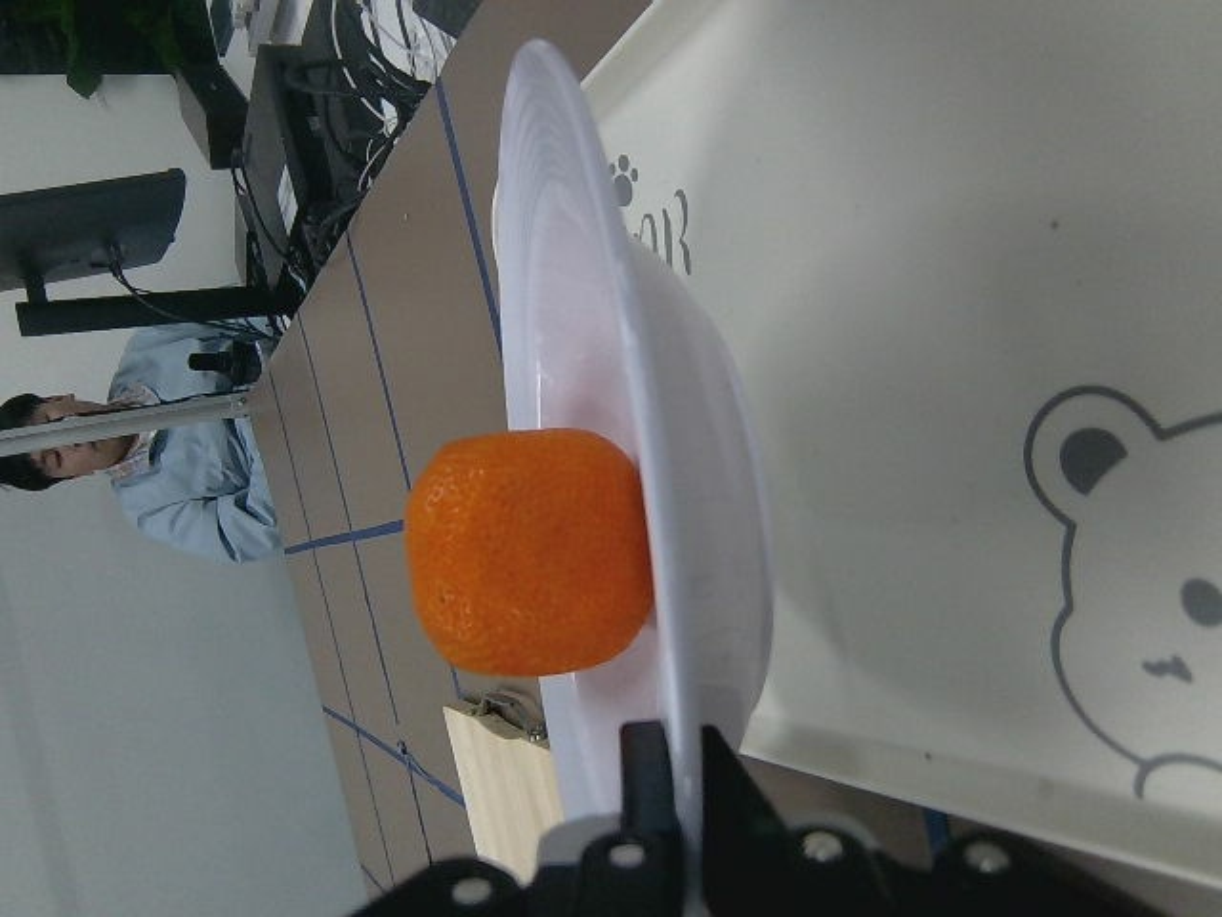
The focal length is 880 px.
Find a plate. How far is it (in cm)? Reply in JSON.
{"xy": [673, 440], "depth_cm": 13.5}
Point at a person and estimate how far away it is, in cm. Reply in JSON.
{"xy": [115, 461], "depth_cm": 177.0}
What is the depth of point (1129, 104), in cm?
18.1
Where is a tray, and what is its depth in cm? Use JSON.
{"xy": [917, 287], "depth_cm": 23.6}
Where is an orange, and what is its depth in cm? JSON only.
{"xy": [531, 551], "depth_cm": 15.5}
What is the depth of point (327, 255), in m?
0.804
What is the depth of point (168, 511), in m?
1.783
